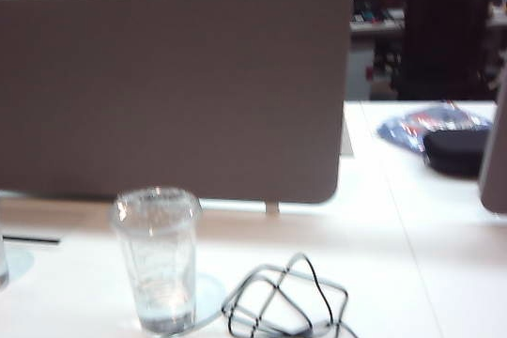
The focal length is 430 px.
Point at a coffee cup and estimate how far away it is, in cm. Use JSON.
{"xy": [159, 258], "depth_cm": 41.9}
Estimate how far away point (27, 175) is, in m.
0.79
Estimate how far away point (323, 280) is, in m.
0.56
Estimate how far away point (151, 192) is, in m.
0.47
